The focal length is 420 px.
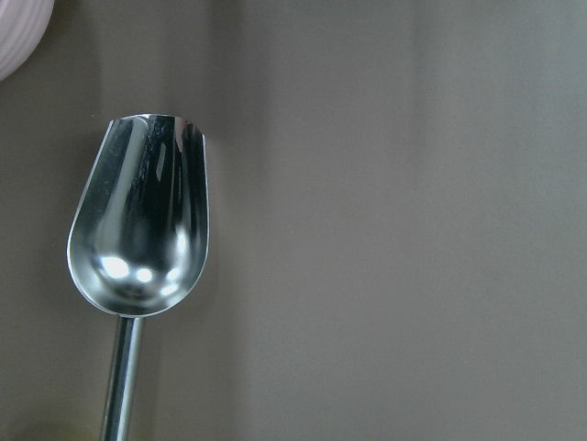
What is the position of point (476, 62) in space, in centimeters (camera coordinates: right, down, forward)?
(13.6, -11.7, 31.6)

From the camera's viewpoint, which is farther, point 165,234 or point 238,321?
point 238,321

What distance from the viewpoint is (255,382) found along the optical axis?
1.132 feet

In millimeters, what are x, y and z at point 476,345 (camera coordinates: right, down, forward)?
(145, 101, 339)

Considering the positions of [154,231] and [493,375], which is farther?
[493,375]

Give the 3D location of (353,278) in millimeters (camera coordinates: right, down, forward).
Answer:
(47, 47, 335)

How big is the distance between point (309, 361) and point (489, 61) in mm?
269

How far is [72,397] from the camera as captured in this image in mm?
349

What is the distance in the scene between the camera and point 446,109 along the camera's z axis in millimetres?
320

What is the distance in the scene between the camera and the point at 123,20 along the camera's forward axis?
31.7cm

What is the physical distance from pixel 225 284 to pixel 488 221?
0.693 ft

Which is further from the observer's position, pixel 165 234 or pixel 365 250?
pixel 365 250

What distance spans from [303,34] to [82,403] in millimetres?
344

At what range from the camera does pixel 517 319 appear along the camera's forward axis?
336 millimetres

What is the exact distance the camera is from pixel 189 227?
307 mm

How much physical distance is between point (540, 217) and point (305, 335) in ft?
0.672

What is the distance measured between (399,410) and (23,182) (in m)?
0.350

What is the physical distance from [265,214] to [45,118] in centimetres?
18.4

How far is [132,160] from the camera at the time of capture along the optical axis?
306 millimetres

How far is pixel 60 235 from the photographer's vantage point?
1.100 feet

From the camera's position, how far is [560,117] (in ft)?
1.047
